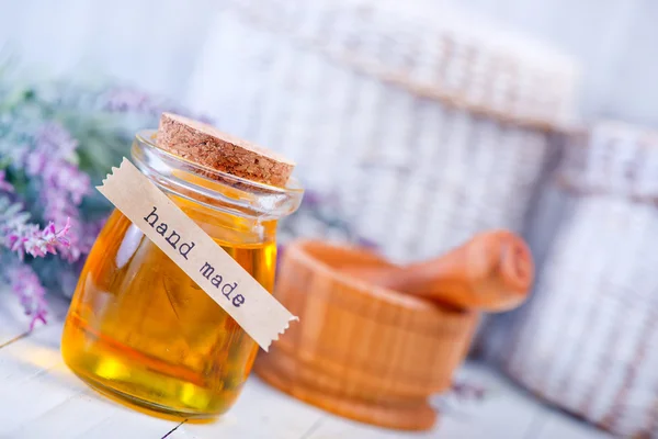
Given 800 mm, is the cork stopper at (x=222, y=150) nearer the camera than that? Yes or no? yes
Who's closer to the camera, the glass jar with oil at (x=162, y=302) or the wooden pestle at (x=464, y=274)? the glass jar with oil
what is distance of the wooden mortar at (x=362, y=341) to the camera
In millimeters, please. about 428 mm
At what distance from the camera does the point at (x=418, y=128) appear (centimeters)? about 55.1 cm
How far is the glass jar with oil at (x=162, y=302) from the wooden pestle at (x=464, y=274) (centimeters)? about 13.2 cm
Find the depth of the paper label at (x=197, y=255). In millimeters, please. about 342 mm
